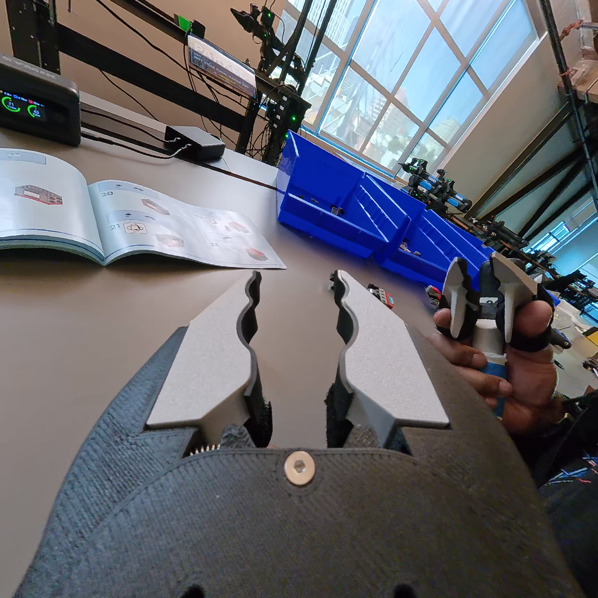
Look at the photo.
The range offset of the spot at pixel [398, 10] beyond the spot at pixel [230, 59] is 3.8 ft.
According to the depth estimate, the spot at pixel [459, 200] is 7.9 ft from the camera.
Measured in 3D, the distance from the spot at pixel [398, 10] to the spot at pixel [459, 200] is 6.1 ft.
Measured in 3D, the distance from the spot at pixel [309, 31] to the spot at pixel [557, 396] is 10.1 ft.
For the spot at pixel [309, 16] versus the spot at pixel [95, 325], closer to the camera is the spot at pixel [95, 325].
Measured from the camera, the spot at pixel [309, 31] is 7.1 ft away.
